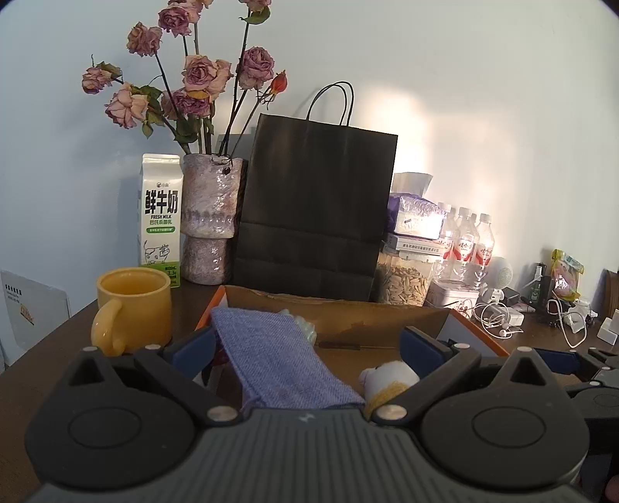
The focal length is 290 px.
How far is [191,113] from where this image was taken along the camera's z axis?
1.316ft

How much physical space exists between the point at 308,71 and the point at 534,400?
0.658 m

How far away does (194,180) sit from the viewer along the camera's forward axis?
18.37 inches

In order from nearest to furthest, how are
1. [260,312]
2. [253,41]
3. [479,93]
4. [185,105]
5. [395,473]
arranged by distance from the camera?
[395,473]
[260,312]
[185,105]
[253,41]
[479,93]

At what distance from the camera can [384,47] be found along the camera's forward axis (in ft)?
1.708

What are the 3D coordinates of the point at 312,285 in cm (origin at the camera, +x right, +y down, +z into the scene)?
(1.0, 5.0, 53.2)

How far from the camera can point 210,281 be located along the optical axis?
52.9 cm

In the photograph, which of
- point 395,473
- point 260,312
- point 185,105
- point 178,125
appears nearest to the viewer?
point 395,473

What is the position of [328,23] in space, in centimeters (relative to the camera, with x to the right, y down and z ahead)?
(4.9, -54.3, 50.2)

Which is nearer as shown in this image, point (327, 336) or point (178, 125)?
point (327, 336)

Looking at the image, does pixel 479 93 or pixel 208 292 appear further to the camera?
pixel 479 93

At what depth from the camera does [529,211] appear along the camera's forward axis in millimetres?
629

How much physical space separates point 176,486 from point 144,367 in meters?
0.048

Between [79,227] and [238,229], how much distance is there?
0.495 meters

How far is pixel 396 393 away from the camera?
211 mm

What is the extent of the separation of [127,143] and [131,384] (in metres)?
0.687

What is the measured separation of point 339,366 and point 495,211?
0.588m

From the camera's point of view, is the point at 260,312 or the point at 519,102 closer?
the point at 260,312

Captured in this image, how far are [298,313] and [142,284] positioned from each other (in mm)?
213

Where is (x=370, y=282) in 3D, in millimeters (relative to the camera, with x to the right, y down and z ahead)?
(118, 44, 529)

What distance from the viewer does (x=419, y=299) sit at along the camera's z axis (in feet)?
1.780

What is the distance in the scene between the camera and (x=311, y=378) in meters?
0.213

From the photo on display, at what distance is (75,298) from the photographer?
2.110ft
